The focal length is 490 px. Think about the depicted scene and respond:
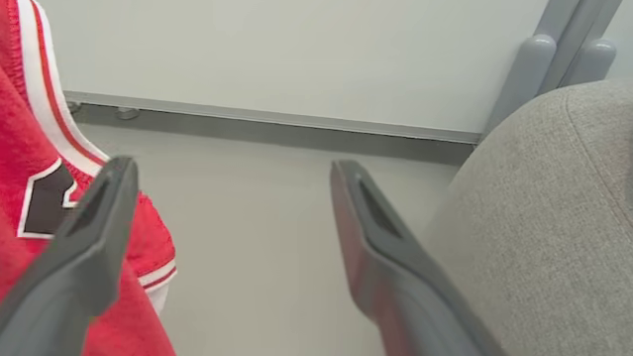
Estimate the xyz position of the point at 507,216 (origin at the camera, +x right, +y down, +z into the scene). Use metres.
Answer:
(0.117, 0.023, 0.336)

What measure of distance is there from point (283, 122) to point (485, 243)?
0.394 m

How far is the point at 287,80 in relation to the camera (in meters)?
0.638

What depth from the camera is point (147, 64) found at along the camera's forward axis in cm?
61.8

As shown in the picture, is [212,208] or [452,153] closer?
[212,208]

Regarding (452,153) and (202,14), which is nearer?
(202,14)

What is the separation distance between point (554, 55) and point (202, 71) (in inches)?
16.31

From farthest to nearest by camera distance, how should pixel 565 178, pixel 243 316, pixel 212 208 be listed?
pixel 212 208
pixel 243 316
pixel 565 178

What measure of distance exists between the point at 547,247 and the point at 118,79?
54.7cm

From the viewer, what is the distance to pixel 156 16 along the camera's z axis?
56.5cm

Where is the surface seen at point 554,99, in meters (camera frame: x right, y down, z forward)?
(0.161, -0.055, 0.367)

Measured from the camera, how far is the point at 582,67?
0.609 metres

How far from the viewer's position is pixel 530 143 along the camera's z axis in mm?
350

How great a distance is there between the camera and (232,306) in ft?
1.790

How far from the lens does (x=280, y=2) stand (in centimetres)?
55.9

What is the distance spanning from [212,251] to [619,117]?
0.423m

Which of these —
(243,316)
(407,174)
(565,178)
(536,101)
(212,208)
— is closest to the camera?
(565,178)

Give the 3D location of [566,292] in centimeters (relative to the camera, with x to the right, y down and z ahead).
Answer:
(12.4, 5.7, 28.1)

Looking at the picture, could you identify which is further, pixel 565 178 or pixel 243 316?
pixel 243 316

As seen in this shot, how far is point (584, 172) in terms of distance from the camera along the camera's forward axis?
0.308 m

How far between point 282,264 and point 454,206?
24.5cm

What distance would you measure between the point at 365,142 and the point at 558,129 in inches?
17.05

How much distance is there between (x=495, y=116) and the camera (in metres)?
0.662
